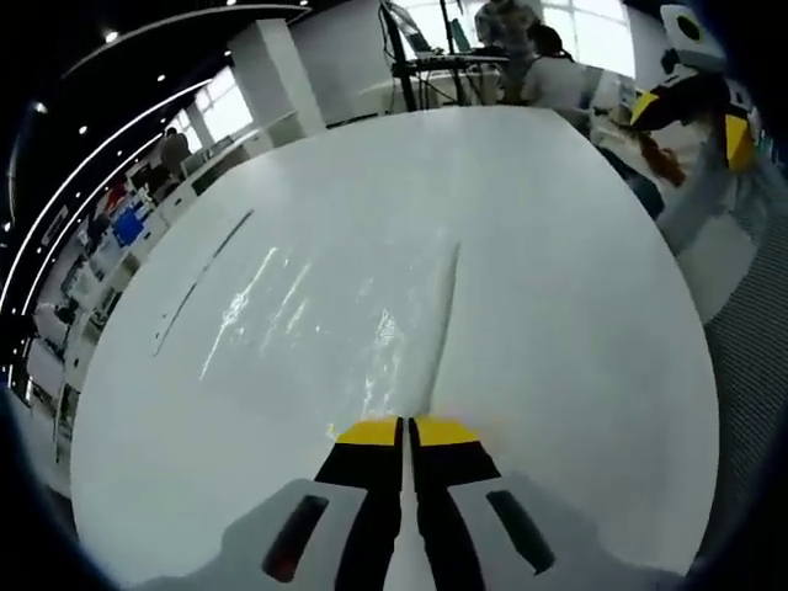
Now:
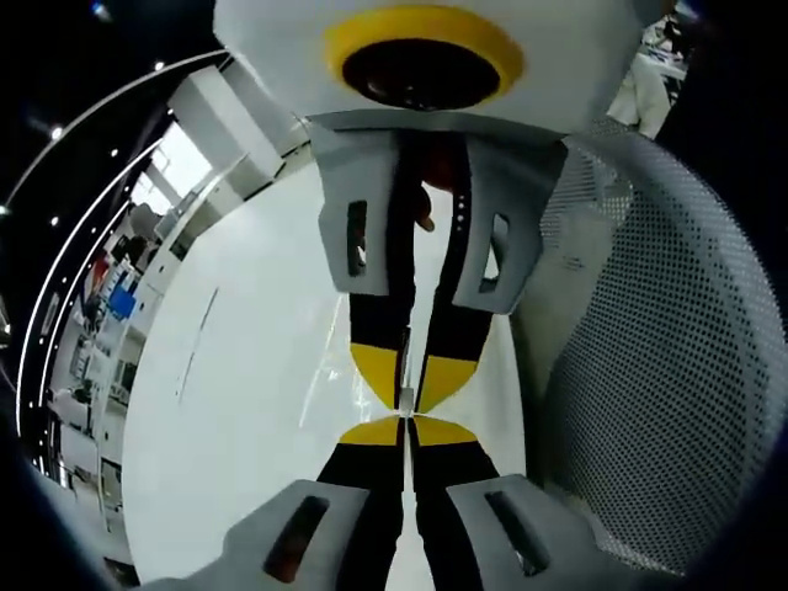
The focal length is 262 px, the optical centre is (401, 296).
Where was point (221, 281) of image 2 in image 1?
[257, 204]
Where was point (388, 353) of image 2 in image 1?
moved
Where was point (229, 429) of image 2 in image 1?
[234, 422]
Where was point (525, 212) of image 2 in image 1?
moved
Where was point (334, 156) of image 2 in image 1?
moved
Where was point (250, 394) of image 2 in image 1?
[292, 370]
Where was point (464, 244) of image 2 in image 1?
moved
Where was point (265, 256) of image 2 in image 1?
[336, 182]
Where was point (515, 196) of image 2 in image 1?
moved
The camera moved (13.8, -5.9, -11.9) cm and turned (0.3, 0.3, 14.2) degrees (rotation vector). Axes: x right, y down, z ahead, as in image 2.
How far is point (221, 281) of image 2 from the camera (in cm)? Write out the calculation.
Same point in image 1: (257, 204)
Lens distortion: too large to triangulate
Depth ≈ 51.8 cm
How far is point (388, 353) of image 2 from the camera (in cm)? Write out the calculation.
Same point in image 1: it moved, so can't triangulate
Depth ≈ 11.4 cm
